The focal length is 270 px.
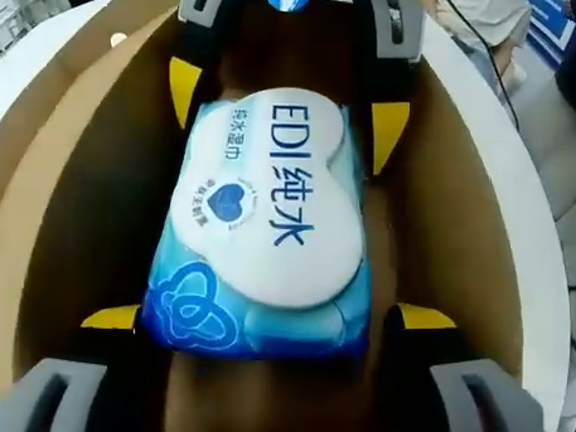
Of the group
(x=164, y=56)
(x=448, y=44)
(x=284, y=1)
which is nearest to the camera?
(x=164, y=56)

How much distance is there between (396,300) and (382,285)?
0.01 meters

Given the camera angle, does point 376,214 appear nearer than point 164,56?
No

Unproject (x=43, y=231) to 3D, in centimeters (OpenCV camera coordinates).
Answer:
(-7.7, 0.7, 5.8)

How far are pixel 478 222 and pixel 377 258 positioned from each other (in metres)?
0.07

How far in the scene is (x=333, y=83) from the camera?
19.9 centimetres

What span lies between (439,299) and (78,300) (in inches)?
6.03

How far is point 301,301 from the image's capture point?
0.08 metres

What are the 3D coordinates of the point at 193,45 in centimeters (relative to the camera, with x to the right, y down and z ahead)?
(-4.7, -8.7, 10.9)

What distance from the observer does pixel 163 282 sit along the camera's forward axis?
0.294ft

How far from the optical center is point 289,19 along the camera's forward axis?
0.15 metres

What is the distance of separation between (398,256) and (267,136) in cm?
10.6

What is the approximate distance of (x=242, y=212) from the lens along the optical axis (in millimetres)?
95

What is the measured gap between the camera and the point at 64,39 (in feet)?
0.96

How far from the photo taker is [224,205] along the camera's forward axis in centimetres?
9.6

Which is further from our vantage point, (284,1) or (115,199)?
(284,1)

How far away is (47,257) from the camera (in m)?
0.06
